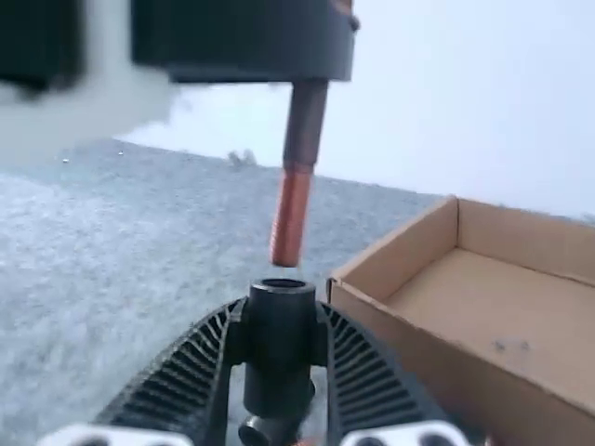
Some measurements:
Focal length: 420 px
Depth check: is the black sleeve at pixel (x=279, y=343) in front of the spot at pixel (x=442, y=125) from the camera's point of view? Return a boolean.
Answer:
true
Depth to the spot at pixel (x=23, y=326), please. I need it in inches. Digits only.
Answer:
10.0
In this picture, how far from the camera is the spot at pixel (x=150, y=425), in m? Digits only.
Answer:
0.076
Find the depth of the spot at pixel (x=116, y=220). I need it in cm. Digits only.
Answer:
40.1
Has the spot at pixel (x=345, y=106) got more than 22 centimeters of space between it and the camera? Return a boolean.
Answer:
true
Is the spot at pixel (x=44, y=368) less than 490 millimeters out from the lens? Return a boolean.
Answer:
true
